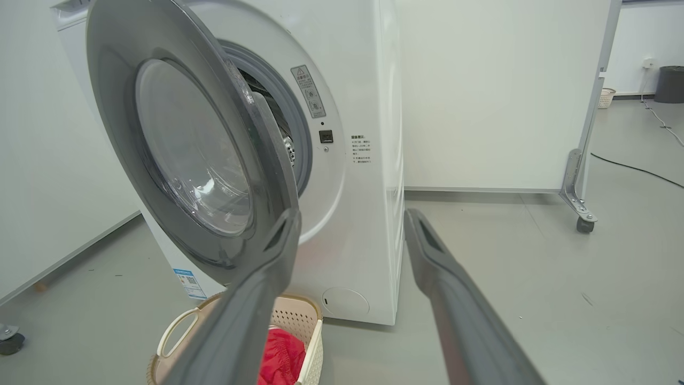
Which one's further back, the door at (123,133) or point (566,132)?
It's point (566,132).
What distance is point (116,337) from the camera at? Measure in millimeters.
That's 697 mm.
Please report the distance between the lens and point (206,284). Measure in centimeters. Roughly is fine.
70 cm.
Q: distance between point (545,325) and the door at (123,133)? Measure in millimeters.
The distance is about 922 mm.
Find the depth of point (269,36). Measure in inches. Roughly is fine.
The camera is 15 in from point (269,36).
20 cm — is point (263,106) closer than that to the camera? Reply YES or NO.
NO
